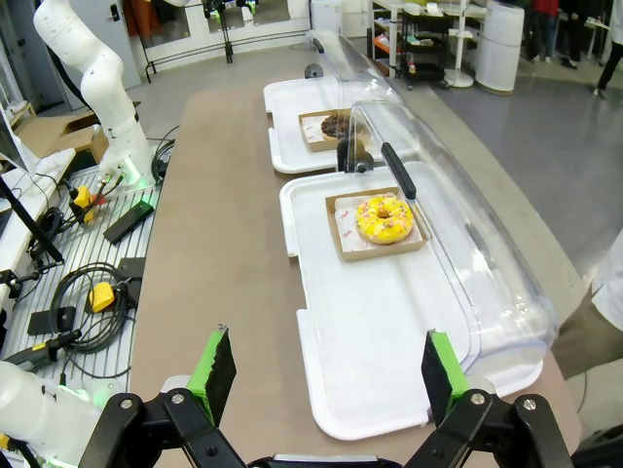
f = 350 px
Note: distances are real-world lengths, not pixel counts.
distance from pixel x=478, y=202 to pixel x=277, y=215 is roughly 357mm
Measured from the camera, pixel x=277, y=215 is 628mm away.
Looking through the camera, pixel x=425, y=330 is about 451mm away.
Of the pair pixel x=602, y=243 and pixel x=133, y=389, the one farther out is pixel x=602, y=243.
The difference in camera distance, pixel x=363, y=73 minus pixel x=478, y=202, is 233mm.
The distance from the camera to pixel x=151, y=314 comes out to 506mm.
